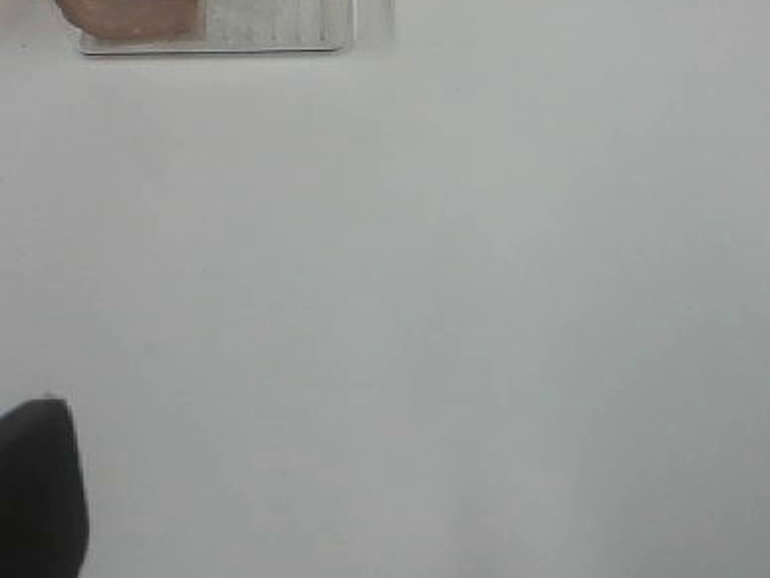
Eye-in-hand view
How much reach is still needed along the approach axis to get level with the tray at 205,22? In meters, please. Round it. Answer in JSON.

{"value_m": 0.34}

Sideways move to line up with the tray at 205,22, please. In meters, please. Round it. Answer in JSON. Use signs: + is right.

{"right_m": -0.10}

